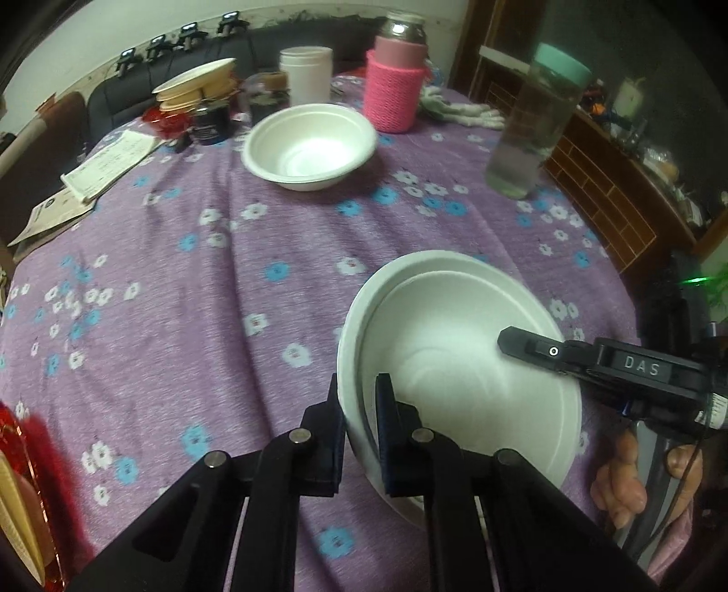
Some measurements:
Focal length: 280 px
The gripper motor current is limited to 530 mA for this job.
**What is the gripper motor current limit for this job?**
530 mA

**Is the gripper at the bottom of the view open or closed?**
It is partly open, with a jaw on either side of a rim.

**Which has the larger depth value, the spot at pixel [331, 518] or the spot at pixel [283, 227]? Reply in plain English.**
Of the spot at pixel [331, 518] and the spot at pixel [283, 227], the one farther from the camera is the spot at pixel [283, 227].

**How much more remote from the camera is the spot at pixel [425, 192] than the spot at pixel [391, 326]? Reply in plain English.**
Depth-wise, the spot at pixel [425, 192] exceeds the spot at pixel [391, 326] by 124 millimeters.

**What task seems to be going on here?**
Picking up or moving a white bowl

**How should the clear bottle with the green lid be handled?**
Grip it firmly and keep it upright

**I want to know how far the nested bowls @ [460, 364] is from the camera. Reply in plain English.**
The nested bowls @ [460, 364] are at a depth of 160 millimeters.

**The lone bowl @ [312, 143] and the spot at pixel [506, 373]: which is further from the camera? Reply in plain English.**
From the camera's viewpoint, the farther of the lone bowl @ [312, 143] and the spot at pixel [506, 373] is the lone bowl @ [312, 143].

